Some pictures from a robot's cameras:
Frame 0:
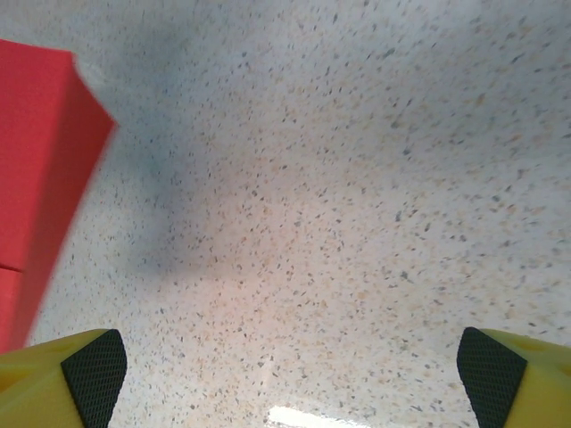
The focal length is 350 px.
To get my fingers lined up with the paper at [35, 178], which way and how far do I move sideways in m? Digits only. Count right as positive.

-0.109

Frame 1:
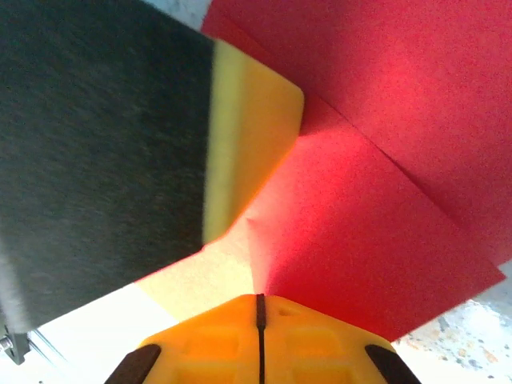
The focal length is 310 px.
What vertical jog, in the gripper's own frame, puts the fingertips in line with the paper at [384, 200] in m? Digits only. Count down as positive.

-0.036

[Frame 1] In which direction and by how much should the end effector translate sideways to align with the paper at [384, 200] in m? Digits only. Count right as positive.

0.030

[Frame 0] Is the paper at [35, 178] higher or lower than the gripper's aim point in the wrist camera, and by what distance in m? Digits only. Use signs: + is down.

-0.022

